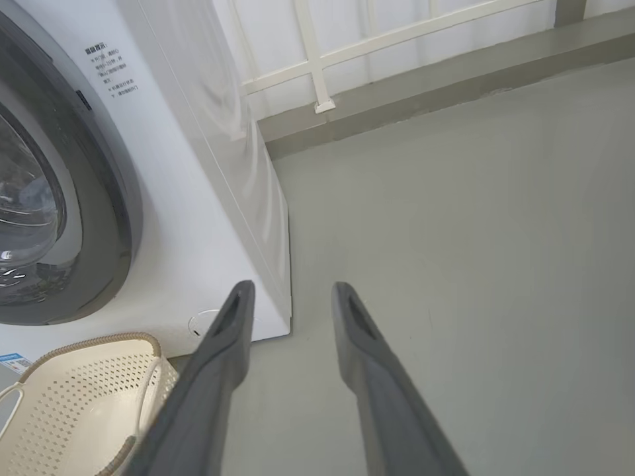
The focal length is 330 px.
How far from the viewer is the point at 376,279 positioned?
2.040 feet

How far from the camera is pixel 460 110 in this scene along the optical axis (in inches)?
37.67

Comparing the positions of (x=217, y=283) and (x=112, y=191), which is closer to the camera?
(x=112, y=191)

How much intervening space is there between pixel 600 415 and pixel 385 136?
0.768m

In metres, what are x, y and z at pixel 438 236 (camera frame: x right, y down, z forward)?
(0.234, -0.003, 0.657)

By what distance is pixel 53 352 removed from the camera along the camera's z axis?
488 millimetres

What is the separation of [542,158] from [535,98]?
284 mm

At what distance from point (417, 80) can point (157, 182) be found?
37.07 inches

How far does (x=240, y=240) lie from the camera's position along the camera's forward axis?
1.373ft

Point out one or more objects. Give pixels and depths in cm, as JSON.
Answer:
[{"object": "white railing", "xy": [317, 59], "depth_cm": 96.3}]

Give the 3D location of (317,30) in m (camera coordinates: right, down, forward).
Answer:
(-0.001, -0.618, 0.952)

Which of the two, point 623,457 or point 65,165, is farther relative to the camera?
point 623,457

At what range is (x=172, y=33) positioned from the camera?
13.19 inches

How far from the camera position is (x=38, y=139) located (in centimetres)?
26.8

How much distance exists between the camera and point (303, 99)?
41.89 inches

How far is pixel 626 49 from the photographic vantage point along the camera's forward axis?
0.924 m

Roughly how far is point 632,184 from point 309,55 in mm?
814

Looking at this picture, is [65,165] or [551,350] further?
[551,350]
